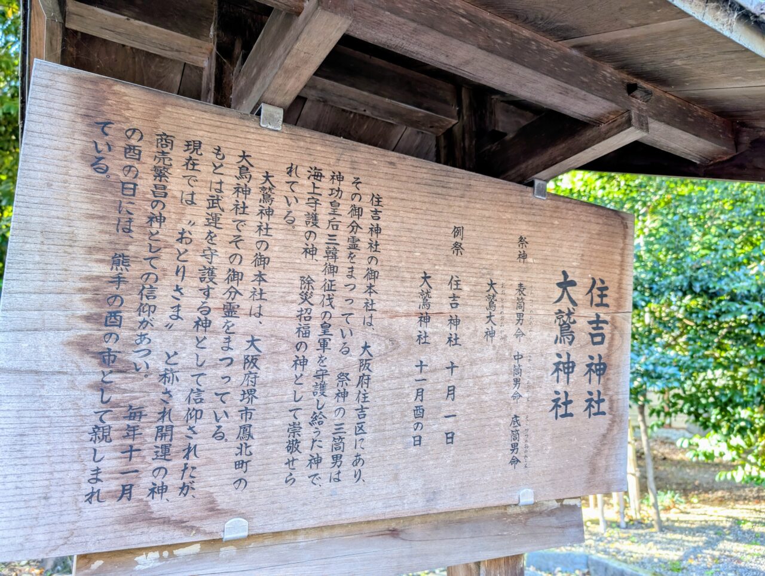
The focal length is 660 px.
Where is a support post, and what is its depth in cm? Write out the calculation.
Pixel: (649, 463)
Opposite edges: (640, 403), (658, 531)
Span in pixels = √((658 − 640)² + (531 − 403)²) = 129 px
Physical span ≈ 96.2 cm
Distance = focal length × physical span / span in pixels = 660 × 96.2 / 129 = 492.2 cm
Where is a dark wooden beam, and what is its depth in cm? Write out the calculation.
Pixel: (557, 145)
Opposite edges: (478, 165), (646, 124)
Span in pixels = √((646 − 478)² + (165 − 124)²) = 173 px
Physical span ≈ 43.1 cm
Distance = focal length × physical span / span in pixels = 660 × 43.1 / 173 = 164.4 cm
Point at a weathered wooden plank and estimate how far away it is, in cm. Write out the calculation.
Pixel: (360, 546)
Opposite edges: (76, 569), (581, 527)
Span in pixels = √((581 − 76)² + (569 − 527)²) = 507 px
Physical span ≈ 111.8 cm
Distance = focal length × physical span / span in pixels = 660 × 111.8 / 507 = 145.5 cm
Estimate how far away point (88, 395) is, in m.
1.174
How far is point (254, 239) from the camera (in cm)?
131.6
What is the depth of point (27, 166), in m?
1.156
